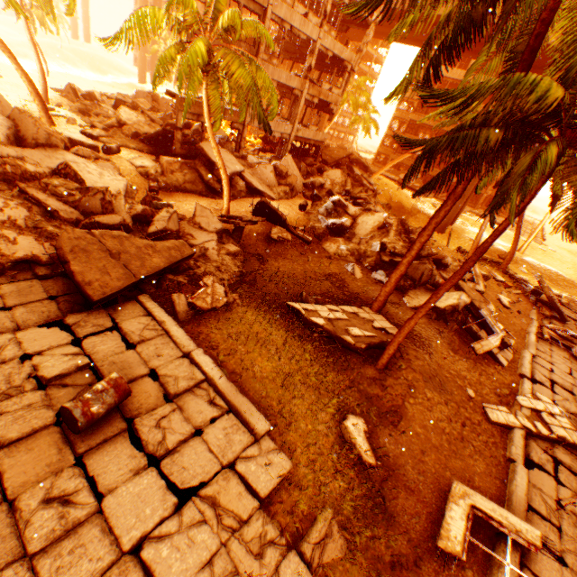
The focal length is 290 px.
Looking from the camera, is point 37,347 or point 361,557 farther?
point 37,347

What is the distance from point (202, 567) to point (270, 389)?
336 cm

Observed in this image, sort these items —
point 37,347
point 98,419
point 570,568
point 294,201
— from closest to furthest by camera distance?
point 98,419 → point 37,347 → point 570,568 → point 294,201

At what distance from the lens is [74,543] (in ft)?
12.8

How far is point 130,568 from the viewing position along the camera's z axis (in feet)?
12.6

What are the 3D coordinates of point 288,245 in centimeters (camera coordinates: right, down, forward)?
(-2, -214, 1444)

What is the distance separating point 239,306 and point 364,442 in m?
5.25

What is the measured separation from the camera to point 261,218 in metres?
14.5

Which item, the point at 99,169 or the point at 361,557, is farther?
the point at 99,169

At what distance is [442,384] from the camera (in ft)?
33.0

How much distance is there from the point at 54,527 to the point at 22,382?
2.68m

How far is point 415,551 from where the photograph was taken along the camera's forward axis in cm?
593

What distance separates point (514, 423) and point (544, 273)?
2997 centimetres

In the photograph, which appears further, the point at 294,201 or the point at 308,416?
the point at 294,201

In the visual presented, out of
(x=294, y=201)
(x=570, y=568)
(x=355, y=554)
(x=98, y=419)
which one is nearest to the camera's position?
(x=98, y=419)

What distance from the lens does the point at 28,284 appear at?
7.22m

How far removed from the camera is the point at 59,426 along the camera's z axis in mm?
4906

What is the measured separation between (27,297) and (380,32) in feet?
156

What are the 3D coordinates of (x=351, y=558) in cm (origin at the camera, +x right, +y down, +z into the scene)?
(105, 453, 484)

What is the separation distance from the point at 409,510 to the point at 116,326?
797 centimetres

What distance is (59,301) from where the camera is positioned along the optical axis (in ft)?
23.6

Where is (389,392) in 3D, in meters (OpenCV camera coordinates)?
(2.93, 3.04, 8.42)

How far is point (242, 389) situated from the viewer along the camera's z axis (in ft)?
22.4
